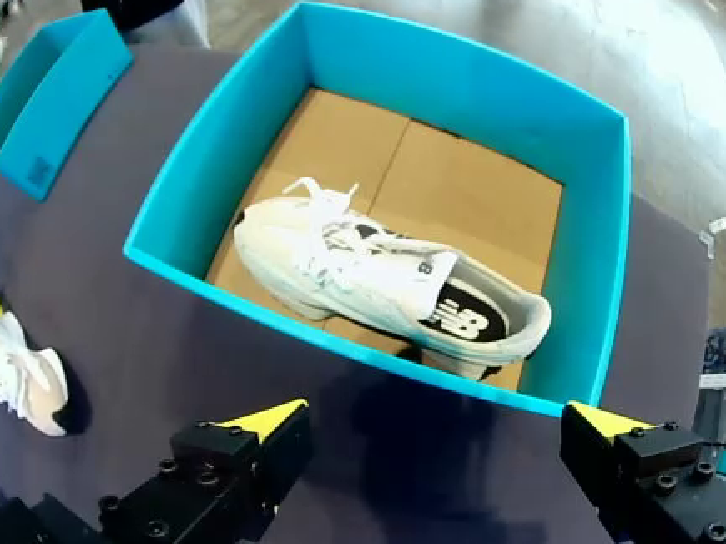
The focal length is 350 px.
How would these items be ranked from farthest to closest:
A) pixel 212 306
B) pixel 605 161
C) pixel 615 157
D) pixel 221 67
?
pixel 221 67 > pixel 212 306 > pixel 605 161 > pixel 615 157

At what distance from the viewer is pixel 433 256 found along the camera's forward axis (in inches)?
9.84

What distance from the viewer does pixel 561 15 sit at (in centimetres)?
159.4

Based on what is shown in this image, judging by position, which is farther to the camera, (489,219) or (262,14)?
(262,14)

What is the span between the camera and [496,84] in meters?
0.304

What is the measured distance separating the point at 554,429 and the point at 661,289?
0.842ft

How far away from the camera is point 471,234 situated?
370 millimetres

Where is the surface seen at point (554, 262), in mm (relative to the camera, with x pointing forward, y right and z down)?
(343, 208, -11)

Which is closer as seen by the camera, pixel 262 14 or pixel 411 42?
pixel 411 42

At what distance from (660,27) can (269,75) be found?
358.7 centimetres

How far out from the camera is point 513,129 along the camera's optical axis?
34.6cm

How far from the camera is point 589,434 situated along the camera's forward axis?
7.7cm

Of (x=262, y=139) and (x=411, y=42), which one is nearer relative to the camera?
(x=411, y=42)

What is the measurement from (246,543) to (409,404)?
0.842ft

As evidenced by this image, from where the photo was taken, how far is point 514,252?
364 millimetres

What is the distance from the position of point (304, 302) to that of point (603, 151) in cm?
33.4

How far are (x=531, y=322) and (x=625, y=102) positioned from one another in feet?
6.658

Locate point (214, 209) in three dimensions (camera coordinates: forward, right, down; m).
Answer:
(0.334, -0.154, -0.063)

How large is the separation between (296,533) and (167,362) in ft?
0.750

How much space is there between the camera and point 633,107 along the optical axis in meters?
1.396

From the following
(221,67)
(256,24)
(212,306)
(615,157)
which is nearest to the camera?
(615,157)

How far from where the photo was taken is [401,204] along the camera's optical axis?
37.9 centimetres

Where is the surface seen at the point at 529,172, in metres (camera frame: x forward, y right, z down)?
(0.386, 0.201, -0.126)
